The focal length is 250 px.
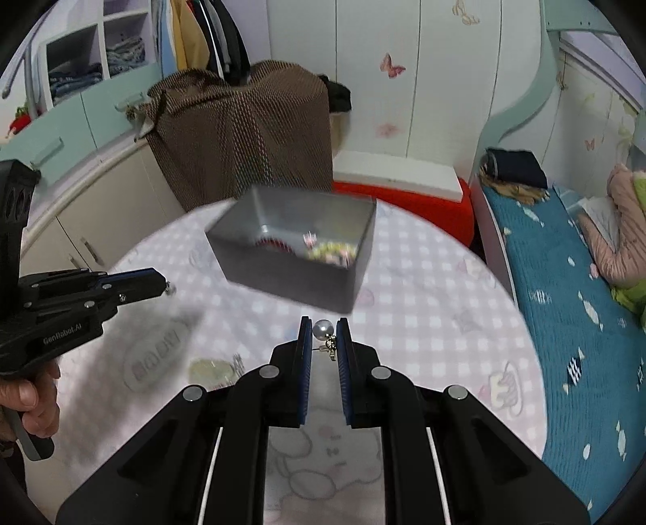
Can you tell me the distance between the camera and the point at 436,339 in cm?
20.1

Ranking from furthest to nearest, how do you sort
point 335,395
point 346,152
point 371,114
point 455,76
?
point 346,152, point 371,114, point 455,76, point 335,395

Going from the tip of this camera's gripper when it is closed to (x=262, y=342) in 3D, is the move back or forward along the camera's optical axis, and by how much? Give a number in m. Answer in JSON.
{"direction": "forward", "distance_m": 0.080}

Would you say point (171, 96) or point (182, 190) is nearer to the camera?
point (171, 96)

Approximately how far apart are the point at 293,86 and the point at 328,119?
0.797 feet

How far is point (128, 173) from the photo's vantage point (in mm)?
609

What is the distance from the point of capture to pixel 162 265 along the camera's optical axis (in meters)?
0.283

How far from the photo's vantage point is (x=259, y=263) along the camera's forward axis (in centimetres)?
21.2

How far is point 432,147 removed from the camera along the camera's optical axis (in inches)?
43.91

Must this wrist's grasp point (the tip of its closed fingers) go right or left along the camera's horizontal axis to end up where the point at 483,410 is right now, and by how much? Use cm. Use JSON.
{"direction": "right", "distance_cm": 4.8}

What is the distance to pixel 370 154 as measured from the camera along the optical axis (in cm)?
121.6

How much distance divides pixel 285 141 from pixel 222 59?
66.8 cm

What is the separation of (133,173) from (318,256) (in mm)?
795

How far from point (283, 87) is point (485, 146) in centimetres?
100.5

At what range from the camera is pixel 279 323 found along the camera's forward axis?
22.3 centimetres

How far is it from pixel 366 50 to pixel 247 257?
4.016 feet

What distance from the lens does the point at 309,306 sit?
23.4cm

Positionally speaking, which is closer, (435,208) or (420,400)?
(420,400)

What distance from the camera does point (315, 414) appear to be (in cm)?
16.4

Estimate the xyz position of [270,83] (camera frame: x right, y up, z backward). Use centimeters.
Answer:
(-15.2, 52.3, -58.0)

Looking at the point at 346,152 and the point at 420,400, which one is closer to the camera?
the point at 420,400

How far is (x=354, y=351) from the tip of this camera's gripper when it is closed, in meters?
0.037

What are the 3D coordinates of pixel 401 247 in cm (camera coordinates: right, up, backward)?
(9.3, 1.9, -28.3)

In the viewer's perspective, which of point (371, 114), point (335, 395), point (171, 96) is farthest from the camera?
point (371, 114)

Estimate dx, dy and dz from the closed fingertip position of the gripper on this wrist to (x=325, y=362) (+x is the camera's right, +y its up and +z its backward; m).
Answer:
(0.001, -0.045, -0.066)

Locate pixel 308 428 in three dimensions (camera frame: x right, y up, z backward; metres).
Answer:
(-0.010, -0.124, -0.157)

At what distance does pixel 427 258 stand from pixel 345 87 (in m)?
1.037
